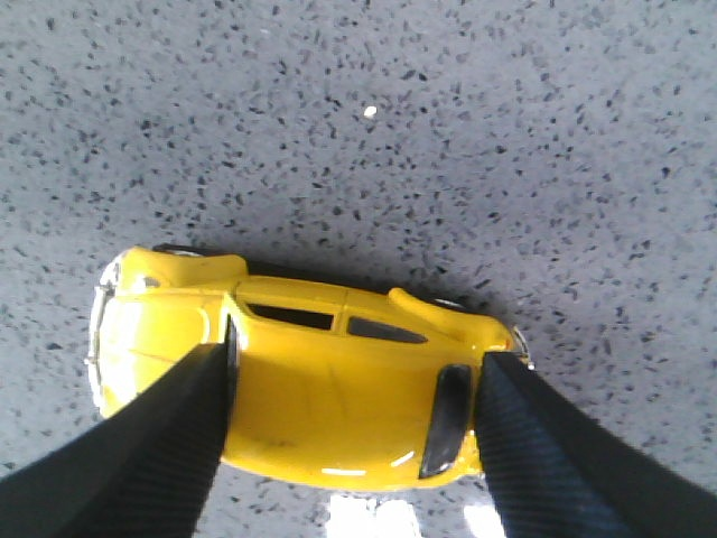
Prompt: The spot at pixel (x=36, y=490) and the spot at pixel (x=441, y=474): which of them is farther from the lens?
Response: The spot at pixel (x=441, y=474)

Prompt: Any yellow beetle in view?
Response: Yes

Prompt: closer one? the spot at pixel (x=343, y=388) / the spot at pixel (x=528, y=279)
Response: The spot at pixel (x=343, y=388)

